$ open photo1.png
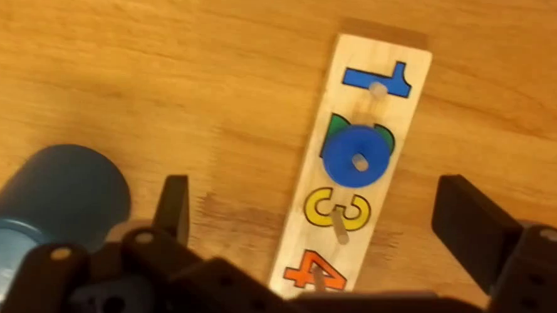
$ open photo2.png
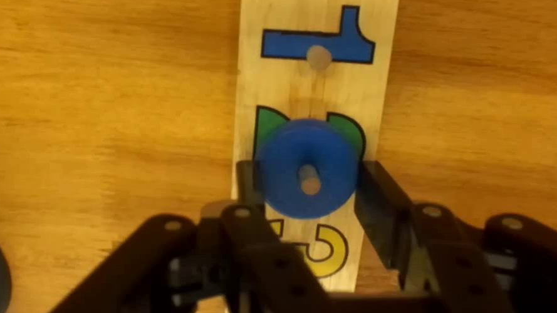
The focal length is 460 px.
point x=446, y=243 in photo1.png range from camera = 16.2 cm.
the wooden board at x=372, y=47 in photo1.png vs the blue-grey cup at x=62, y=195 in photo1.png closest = The blue-grey cup.
